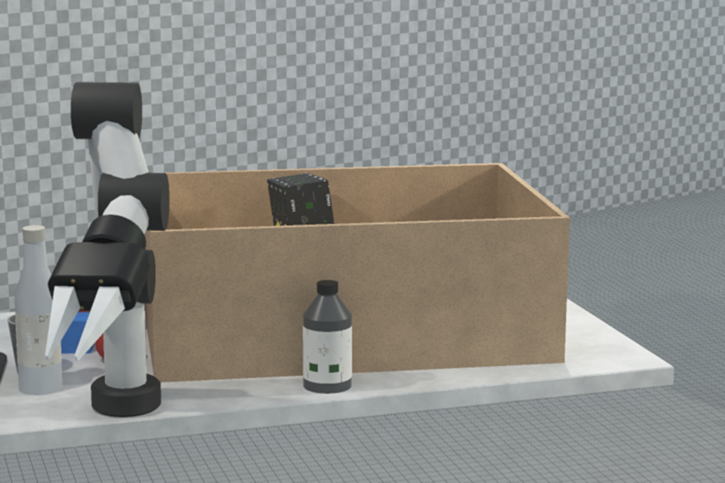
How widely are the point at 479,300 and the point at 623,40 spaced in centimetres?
451.6

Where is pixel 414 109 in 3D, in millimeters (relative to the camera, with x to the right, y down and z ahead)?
(195, -489, 6181)

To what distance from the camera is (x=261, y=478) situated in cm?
403.3

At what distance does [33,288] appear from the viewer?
2.267 m

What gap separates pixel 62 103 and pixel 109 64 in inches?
8.02

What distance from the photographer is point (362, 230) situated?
7.711 feet

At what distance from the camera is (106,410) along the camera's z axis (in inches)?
87.22

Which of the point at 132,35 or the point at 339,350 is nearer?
the point at 339,350

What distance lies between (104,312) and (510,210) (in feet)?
3.221

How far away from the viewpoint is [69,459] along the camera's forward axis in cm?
414.5

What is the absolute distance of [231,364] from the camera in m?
2.366

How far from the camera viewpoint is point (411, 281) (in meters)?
2.381

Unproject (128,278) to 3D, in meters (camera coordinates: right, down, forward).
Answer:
(-0.268, 0.042, 1.907)

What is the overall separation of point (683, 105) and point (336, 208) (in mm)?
4537

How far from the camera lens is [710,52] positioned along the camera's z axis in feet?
23.147

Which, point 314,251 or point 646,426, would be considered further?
point 646,426

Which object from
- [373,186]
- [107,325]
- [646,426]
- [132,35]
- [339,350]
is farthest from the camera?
[132,35]
